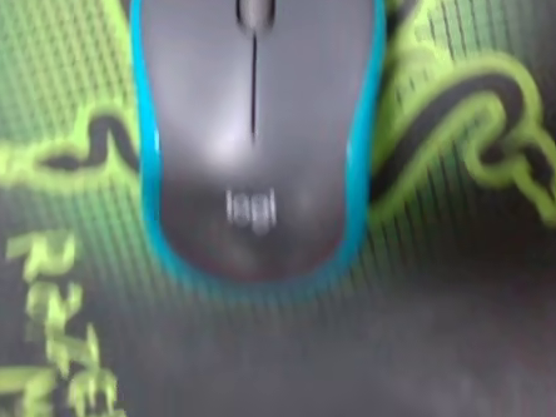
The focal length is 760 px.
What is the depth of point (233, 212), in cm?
16.4
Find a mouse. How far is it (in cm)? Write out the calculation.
Pixel: (257, 10)
Edge pixels: (137, 101), (377, 96)
Span in the image = √((377 − 137)² + (101 − 96)²) = 240 px
True span ≈ 5.3 cm
Distance = focal length × true span ÷ span in the image = 760 × 5.3 ÷ 240 = 16.8 cm
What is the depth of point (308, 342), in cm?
20.9
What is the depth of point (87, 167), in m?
0.20
